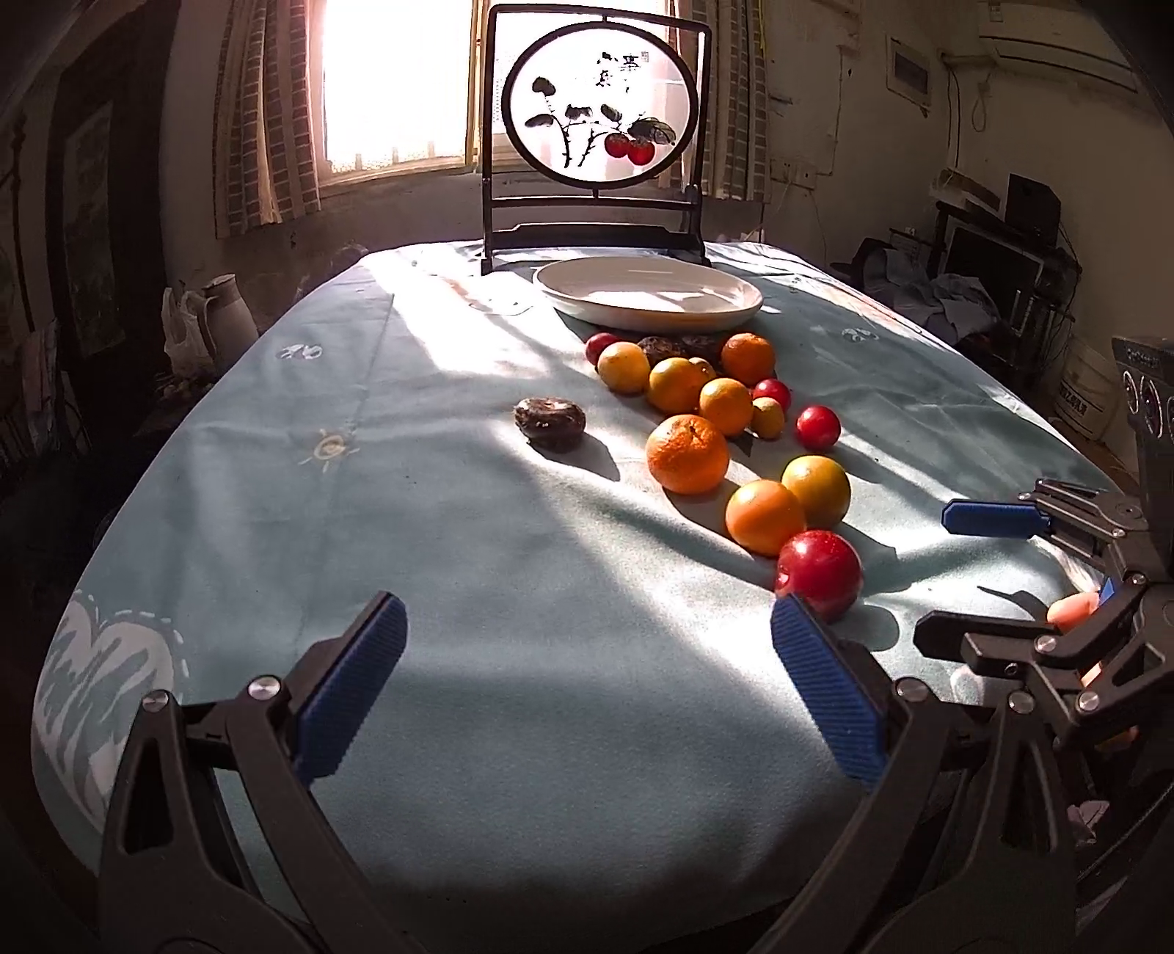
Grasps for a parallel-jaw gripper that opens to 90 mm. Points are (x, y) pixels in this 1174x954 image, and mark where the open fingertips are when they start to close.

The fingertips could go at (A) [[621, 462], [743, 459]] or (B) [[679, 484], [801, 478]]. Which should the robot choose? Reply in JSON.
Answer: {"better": "A", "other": "finger_hits_object"}

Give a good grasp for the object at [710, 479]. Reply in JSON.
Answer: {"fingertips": [[625, 479], [740, 456]]}

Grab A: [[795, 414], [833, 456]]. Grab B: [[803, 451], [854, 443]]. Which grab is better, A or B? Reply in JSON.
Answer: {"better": "A", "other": "slips"}

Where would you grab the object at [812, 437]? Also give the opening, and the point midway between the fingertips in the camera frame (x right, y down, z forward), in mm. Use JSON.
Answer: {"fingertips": [[798, 410], [832, 459]], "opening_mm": 57, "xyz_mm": [153, -22, 275]}

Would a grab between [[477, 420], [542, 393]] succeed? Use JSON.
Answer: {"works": false, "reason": "misses"}

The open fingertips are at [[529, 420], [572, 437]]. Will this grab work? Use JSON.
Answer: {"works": false, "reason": "too_narrow"}

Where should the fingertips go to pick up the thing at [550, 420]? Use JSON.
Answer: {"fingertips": [[498, 429], [599, 432]]}

